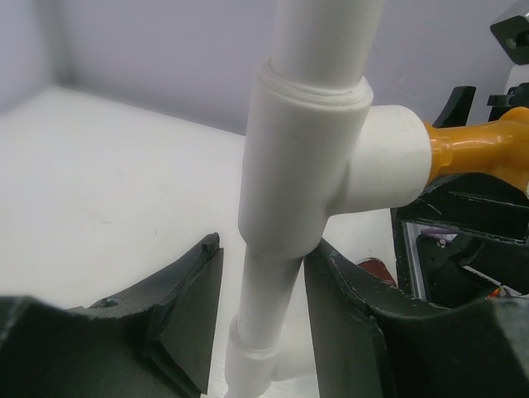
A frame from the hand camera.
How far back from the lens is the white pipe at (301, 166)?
Approximately 9.7 cm

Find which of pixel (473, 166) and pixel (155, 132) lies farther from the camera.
Pixel (155, 132)

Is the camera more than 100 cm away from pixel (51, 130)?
No

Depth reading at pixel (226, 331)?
Approximately 36.3 cm

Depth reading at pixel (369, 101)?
Approximately 9.2 cm

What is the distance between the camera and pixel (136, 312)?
Approximately 6.2 cm

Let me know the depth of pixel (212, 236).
Approximately 14.5 cm

